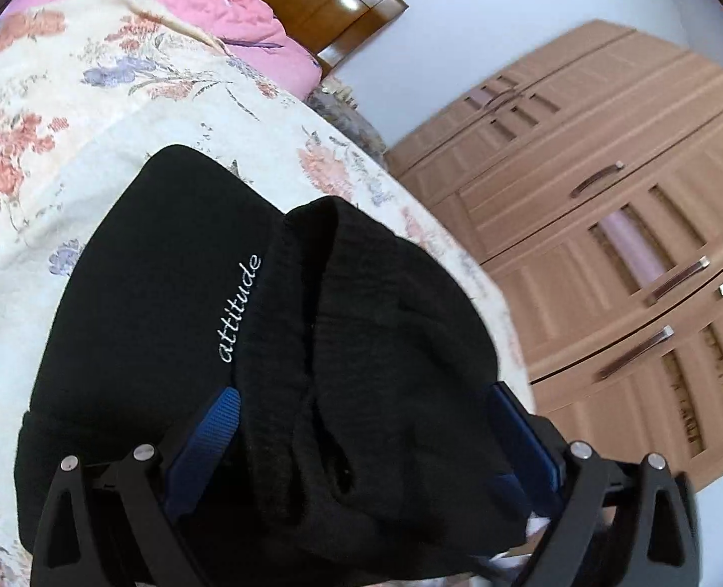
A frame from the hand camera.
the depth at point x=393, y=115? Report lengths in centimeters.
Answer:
160.1
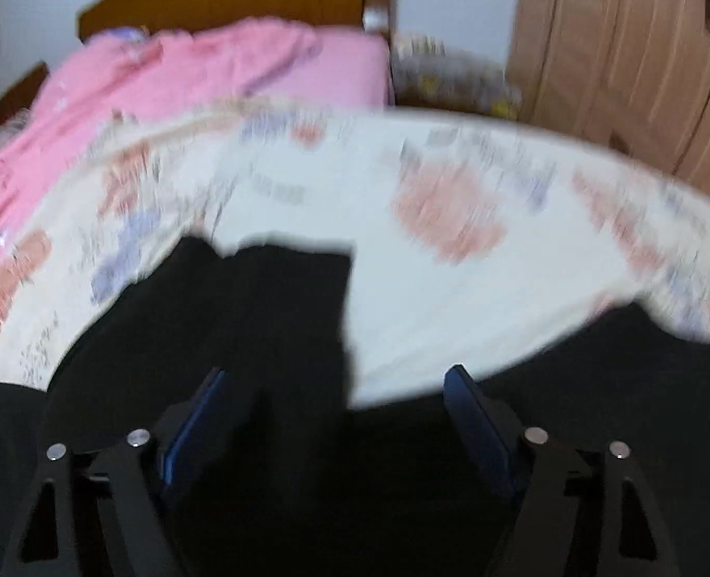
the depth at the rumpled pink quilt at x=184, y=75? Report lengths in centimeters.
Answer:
63.4
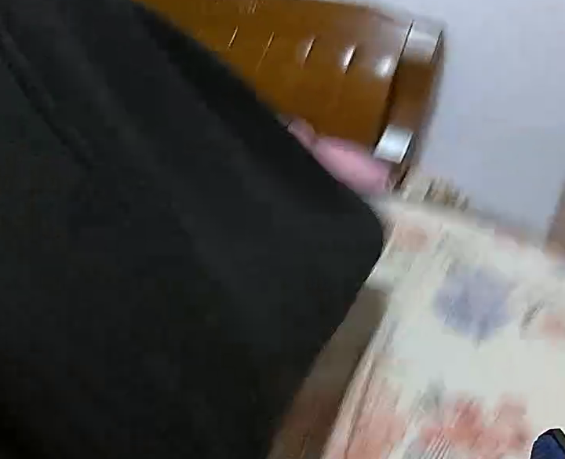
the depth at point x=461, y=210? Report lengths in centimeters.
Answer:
170.9
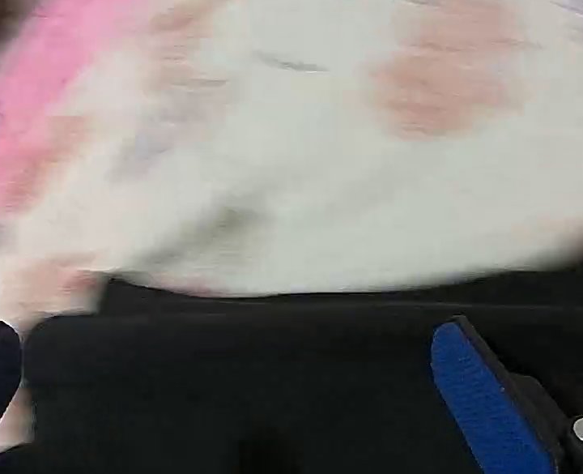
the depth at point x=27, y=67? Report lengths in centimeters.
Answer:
96.5
